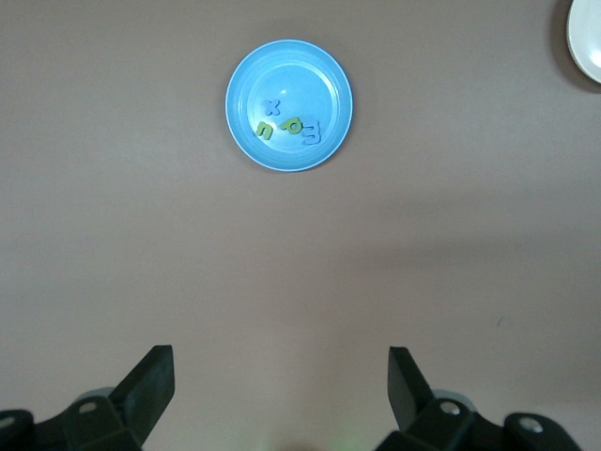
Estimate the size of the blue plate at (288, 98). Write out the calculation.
True size ≈ 19.8 cm
Edges: (288, 39), (288, 170)
Size in the image = 170 - 39 = 131 px
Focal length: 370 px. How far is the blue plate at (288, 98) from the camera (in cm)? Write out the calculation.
Depth = focal length × true size / size in the image = 370 × 19.8 / 131 = 55.9 cm
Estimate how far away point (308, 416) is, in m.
0.681
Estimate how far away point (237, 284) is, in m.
0.640
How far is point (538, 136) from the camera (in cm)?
59.5
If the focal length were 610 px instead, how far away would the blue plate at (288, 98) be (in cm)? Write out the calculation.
Depth = focal length × true size / size in the image = 610 × 19.8 / 131 = 92.2 cm
